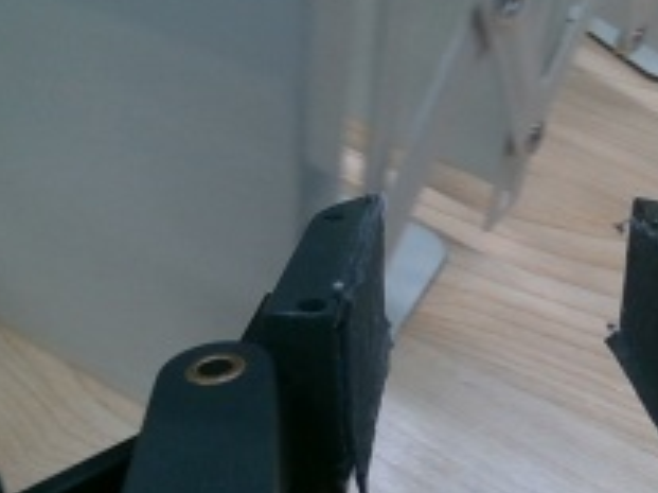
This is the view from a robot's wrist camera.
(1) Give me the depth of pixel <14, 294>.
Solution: Approximately 17.1 centimeters
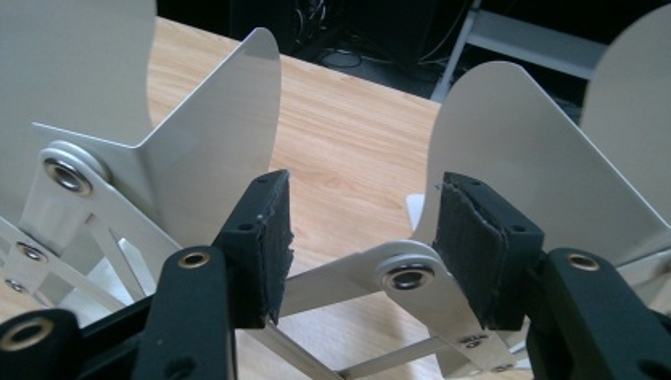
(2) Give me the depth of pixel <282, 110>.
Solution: Approximately 34.9 centimeters
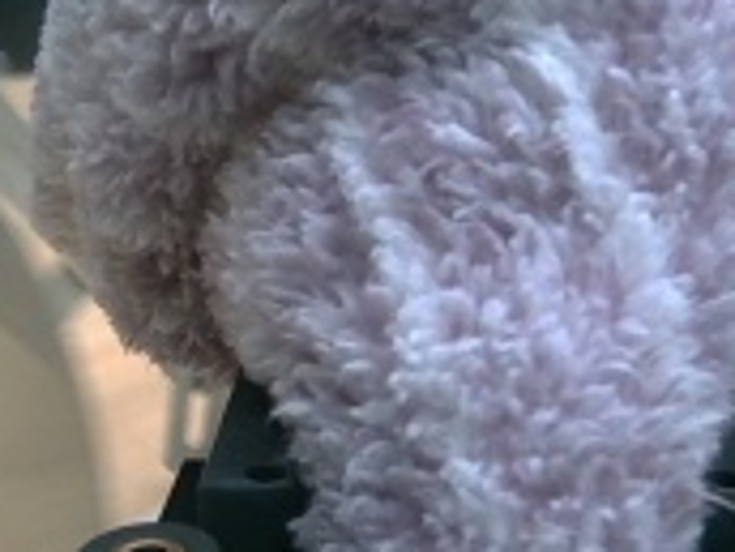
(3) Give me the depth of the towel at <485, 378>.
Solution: Approximately 6.8 centimeters
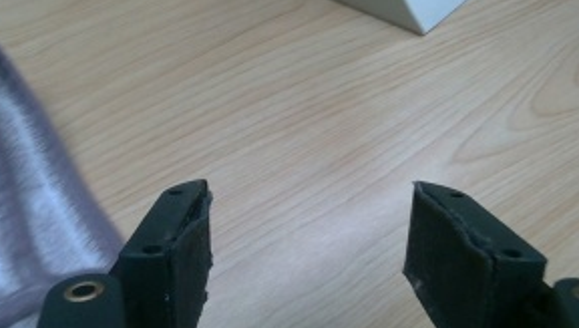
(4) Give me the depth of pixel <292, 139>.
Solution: Approximately 18.1 centimeters
